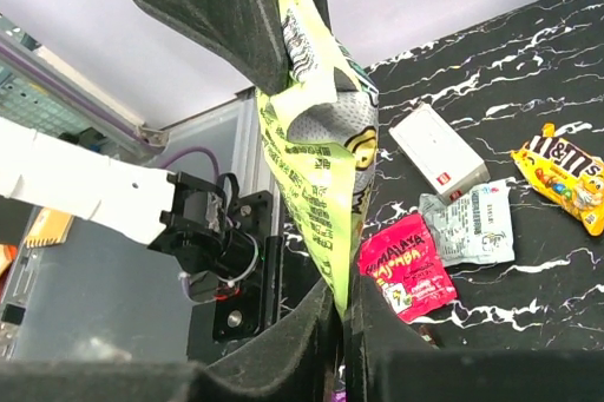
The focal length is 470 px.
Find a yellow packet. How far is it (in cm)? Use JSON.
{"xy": [572, 178], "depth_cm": 42.6}
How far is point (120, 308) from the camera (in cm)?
65.7
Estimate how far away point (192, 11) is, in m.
0.151
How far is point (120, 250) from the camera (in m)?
0.716
